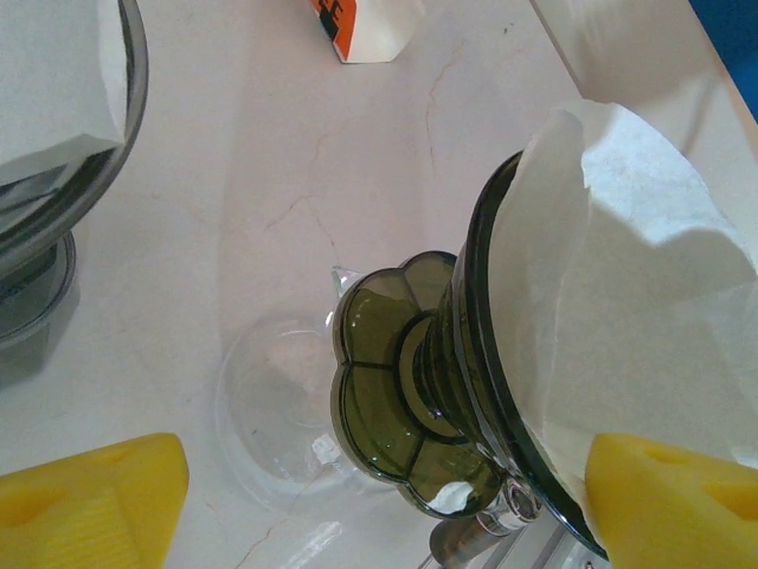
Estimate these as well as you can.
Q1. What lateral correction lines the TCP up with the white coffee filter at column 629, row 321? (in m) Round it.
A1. 0.07 m right or so.

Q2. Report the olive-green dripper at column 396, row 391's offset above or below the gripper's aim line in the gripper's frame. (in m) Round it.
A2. It's 0.03 m down in the gripper's frame.

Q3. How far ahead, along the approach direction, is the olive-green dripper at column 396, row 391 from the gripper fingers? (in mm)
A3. The olive-green dripper at column 396, row 391: 58 mm.

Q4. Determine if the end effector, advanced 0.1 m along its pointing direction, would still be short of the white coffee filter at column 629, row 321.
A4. No.

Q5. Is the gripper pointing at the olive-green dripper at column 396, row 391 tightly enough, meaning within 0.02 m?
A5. No.

